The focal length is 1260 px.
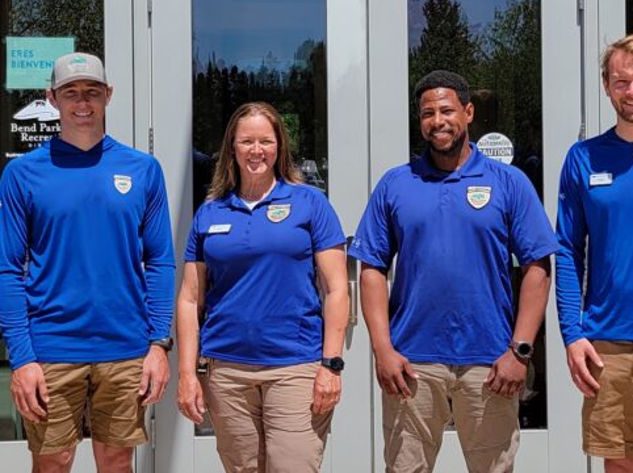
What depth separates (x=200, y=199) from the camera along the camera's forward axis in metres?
5.97

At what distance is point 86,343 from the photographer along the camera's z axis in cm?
422

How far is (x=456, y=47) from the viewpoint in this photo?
5978mm

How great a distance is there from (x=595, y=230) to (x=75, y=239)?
5.58ft

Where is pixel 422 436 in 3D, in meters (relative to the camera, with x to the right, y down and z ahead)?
(0.35, 0.67, 4.19)

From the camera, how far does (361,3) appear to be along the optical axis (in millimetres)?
5942

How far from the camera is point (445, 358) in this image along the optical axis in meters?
4.16

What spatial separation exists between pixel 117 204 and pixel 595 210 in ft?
5.17

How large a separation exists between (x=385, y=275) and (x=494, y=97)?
1975mm

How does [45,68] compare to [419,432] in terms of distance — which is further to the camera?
[45,68]

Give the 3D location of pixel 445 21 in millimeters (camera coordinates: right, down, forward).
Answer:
(616, -1020, 5979)

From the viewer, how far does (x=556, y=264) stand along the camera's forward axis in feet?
13.5

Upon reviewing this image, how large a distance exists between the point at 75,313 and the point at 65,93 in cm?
73

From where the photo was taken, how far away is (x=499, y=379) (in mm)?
4084

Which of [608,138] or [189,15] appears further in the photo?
[189,15]

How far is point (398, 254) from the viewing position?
4.25 metres

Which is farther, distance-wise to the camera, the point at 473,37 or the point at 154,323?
the point at 473,37

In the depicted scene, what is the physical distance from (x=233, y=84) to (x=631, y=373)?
2.66 m

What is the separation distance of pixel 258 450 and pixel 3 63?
259 cm

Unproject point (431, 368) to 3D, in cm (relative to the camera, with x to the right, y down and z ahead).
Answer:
(38, 44, 416)

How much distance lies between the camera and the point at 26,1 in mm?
5965
